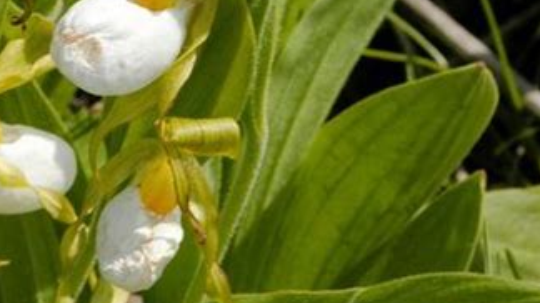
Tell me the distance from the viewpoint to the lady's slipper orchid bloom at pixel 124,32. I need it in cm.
38.6 cm.

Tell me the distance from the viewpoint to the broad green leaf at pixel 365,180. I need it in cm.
48.5 cm.

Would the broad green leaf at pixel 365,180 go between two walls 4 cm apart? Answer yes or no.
Yes.

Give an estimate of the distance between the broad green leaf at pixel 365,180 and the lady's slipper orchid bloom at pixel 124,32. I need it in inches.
4.4 in.

